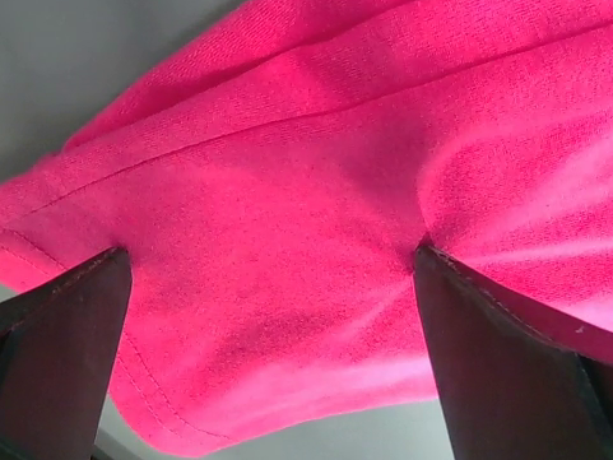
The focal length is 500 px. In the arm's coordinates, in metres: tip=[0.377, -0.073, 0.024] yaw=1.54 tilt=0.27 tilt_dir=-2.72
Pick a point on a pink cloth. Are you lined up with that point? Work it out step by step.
Pink cloth: at (451, 77)
Going straight down, the gripper lands at: (269, 259)
Gap right in the image ~ 0.041 m
Gap up in the image ~ 0.060 m
Image right, in the arm's axes = (cos(yaw), sin(yaw)) = (cos(1.54), sin(1.54)) = (0.031, 1.000)
Image up, in the arm's axes = (-sin(yaw), cos(yaw)) = (-1.000, 0.031)
Move = gap right * image right + gap up * image up = 0.041 * (0.031, 1.000) + 0.060 * (-1.000, 0.031) = (-0.059, 0.043) m
Goal = tip + move = (0.377, -0.073) + (-0.059, 0.043) = (0.318, -0.030) m
Length of the move = sqrt((-0.059)**2 + 0.043**2) = 0.073 m
Lined up (within 0.02 m)? 0.073 >= 0.02, so no
